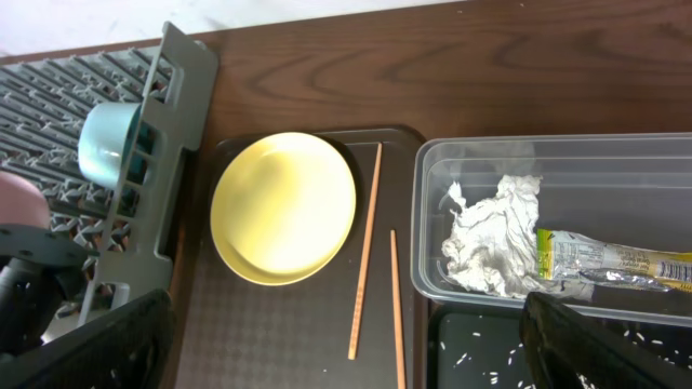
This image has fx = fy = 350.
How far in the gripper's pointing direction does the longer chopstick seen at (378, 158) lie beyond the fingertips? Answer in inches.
Around 12.7 in

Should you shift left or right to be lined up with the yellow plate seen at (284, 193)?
Left

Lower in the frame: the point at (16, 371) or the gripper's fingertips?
The point at (16, 371)

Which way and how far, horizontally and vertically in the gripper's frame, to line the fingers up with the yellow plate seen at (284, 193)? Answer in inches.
Left by 2.9 in and down by 4.4 in

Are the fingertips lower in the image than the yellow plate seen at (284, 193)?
Yes

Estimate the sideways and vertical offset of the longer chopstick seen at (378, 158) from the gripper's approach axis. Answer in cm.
Right by 4.0 cm and down by 6.4 cm

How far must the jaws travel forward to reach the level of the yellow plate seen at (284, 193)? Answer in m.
Around 0.324 m

